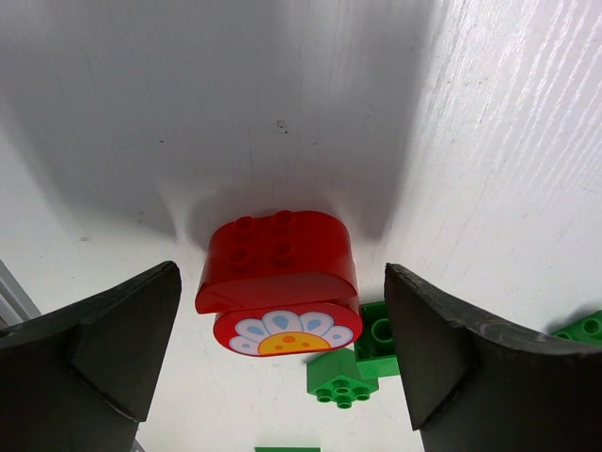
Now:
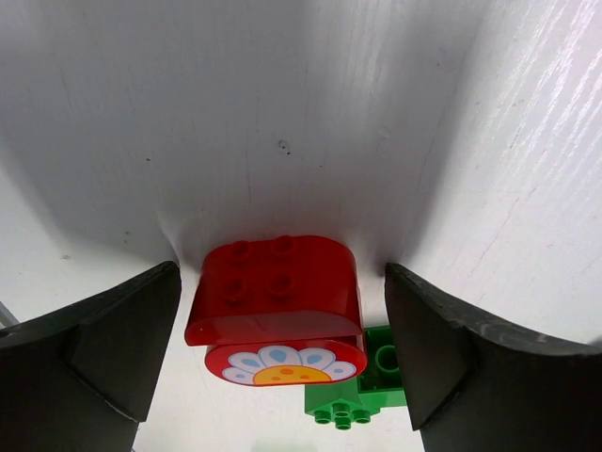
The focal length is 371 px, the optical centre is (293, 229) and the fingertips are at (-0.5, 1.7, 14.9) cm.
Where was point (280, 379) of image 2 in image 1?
[283, 347]
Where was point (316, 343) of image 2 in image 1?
[315, 306]
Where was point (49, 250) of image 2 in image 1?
[67, 232]
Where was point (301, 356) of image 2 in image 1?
[302, 321]
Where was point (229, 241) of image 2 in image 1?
[234, 218]
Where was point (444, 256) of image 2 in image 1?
[430, 227]
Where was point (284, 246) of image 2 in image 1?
[284, 219]
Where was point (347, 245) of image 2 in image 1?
[341, 219]
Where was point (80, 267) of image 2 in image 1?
[97, 249]
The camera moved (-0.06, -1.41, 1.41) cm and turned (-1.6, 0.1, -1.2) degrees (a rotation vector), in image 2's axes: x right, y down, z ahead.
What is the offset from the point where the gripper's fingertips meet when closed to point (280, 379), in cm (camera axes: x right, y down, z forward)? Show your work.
Same point in image 1: (283, 347)
Lens distortion: small
Without the rotation = (283, 347) rotated by (1.6, -0.1, 1.2) degrees = (280, 335)
Parallax in y = 335 - 379 = -44 px
Pixels from centre = 335 - 229 = 106 px
Depth = (focal length * move down - pixels from centre * move ahead) / parallax = (371 * (-1.41) - 106 * 1.41) / (-44) = (-523.11 - 149.46) / (-44) = -672.57 / (-44) = 15.3 cm
Right of the camera = (x - centre x) * depth / focal length = (280 - 293) * 15.3 / 371 = -0.5 cm
Down from the camera = (y - centre y) * depth / focal length = (379 - 229) * 15.3 / 371 = 6.2 cm
From the fingertips = (right, down, depth) - fingertips = (-0.5, 6.2, 15.3) - (-0.5, 1.7, 14.9) = (0.0, 4.5, 0.4) cm
Between the fingers? no
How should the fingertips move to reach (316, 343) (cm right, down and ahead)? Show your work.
Same point in image 1: (315, 306)
Lens distortion: small
Without the rotation = (315, 306) rotated by (1.6, -0.1, 1.2) degrees = (313, 296)
Parallax in y = 296 - 343 = -47 px
Pixels from centre = 296 - 229 = 67 px
Depth = (focal length * move down - pixels from centre * move ahead) / parallax = (371 * (-1.41) - 67 * 1.41) / (-47) = (-523.11 - 94.47) / (-47) = -617.58 / (-47) = 13.1 cm
Right of the camera = (x - centre x) * depth / focal length = (316 - 293) * 13.1 / 371 = 0.8 cm
Down from the camera = (y - centre y) * depth / focal length = (343 - 229) * 13.1 / 371 = 4.0 cm
From the fingertips = (right, down, depth) - fingertips = (0.8, 4.0, 13.1) - (-0.5, 1.7, 14.9) = (1.3, 2.3, -1.8) cm
Between the fingers? maybe
